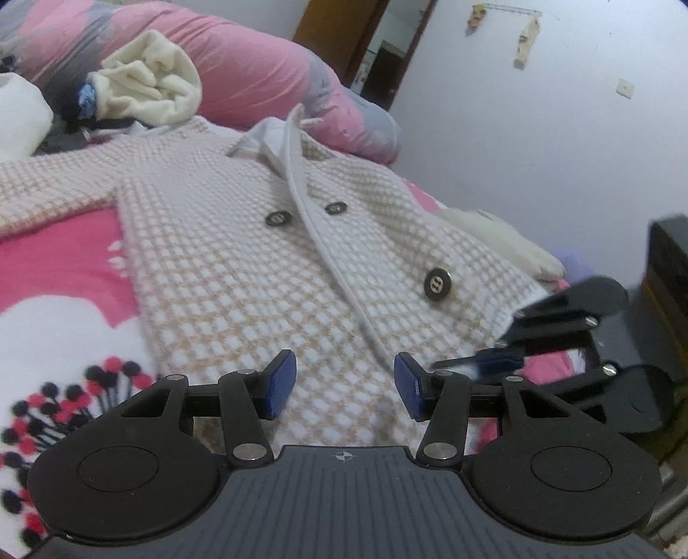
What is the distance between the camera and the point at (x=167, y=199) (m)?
0.251

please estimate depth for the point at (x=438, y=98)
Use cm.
166.6

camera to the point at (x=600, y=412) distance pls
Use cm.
11.5

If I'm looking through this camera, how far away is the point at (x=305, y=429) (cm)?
14.3

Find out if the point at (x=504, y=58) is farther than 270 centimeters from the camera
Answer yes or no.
no

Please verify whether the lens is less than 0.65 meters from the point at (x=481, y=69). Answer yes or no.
no

